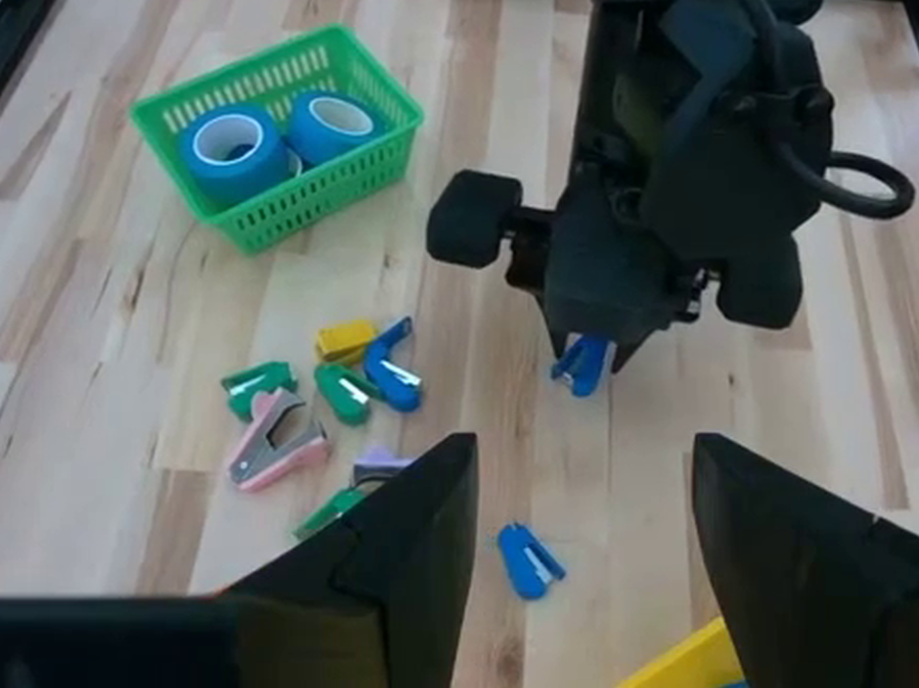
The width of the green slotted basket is 151 mm.
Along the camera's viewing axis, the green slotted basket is 474 mm out.
